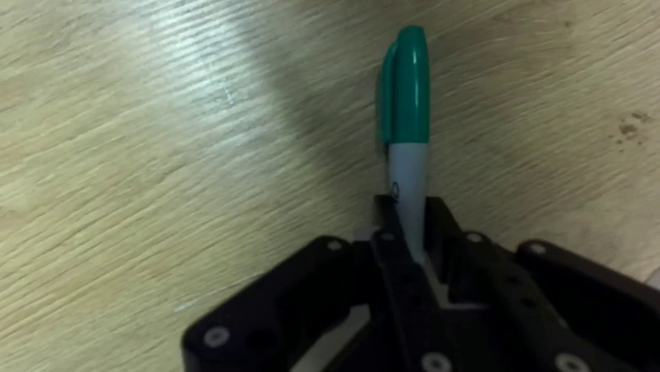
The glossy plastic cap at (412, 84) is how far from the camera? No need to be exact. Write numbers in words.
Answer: seventeen centimetres
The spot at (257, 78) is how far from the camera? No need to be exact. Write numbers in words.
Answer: nineteen centimetres
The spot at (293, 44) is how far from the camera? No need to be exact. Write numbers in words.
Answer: nineteen centimetres
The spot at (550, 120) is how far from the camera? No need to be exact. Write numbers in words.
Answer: twenty-one centimetres
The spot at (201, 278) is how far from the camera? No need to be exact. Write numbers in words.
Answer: nineteen centimetres
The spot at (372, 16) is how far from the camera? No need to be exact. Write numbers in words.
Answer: twenty centimetres
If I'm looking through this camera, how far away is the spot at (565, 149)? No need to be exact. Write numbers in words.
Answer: twenty-one centimetres
